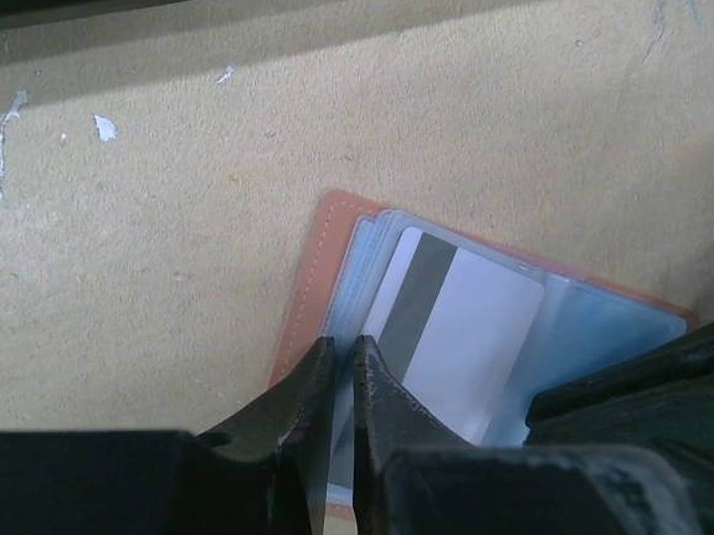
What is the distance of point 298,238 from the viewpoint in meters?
0.152

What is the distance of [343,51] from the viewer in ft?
0.477

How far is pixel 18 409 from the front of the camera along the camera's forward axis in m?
0.144

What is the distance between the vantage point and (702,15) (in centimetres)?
16.7

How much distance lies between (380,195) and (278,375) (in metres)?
0.067

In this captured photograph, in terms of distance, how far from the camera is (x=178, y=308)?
148mm

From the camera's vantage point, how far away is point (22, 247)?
137mm

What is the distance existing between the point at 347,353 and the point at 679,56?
158mm

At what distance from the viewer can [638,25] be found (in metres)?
0.163

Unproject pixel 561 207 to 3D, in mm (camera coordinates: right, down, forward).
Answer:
(73, -21, 169)

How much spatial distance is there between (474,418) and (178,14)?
0.156 meters

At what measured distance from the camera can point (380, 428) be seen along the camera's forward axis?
7.8cm

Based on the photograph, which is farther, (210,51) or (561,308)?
(561,308)

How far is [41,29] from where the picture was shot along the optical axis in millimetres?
129

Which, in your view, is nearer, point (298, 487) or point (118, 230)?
point (298, 487)

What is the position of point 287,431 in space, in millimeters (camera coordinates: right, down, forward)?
(-11, 26, 77)

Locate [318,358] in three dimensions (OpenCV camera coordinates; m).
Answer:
(-0.009, 0.022, 0.120)

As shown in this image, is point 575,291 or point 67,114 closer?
point 67,114

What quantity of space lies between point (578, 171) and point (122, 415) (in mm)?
171

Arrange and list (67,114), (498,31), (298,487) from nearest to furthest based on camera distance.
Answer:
(298,487)
(67,114)
(498,31)

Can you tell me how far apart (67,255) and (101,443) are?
126mm

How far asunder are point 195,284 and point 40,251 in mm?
43

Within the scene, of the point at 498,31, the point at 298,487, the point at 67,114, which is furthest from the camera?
the point at 498,31
